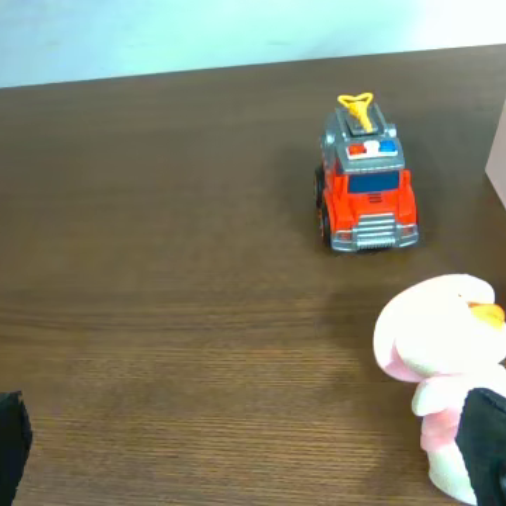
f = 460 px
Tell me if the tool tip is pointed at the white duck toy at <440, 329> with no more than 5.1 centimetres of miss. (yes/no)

no

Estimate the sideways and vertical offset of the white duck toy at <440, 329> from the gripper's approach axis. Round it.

You'd move 0.09 metres right and 0.05 metres down.

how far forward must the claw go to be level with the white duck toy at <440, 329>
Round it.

0.11 metres in the pointing direction.

